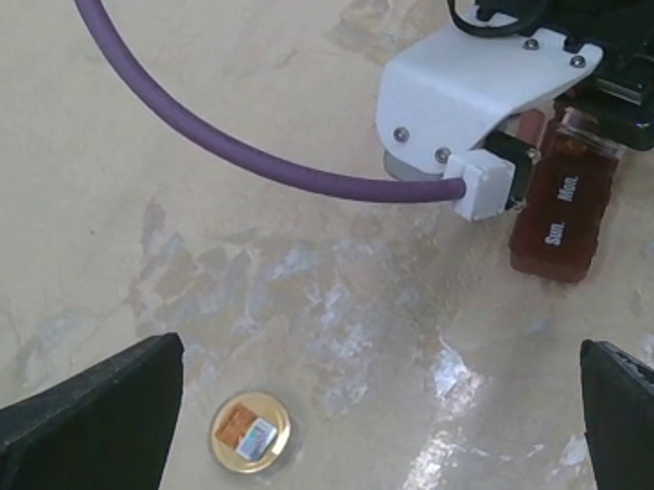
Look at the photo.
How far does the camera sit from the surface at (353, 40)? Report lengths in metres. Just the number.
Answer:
0.44
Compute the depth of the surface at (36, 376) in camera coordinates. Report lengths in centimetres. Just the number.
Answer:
38
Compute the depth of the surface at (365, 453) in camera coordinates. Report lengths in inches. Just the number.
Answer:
13
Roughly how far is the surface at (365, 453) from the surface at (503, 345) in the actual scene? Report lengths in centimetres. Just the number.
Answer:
8
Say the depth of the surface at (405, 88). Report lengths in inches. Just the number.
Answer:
10
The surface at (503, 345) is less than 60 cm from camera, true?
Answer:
yes
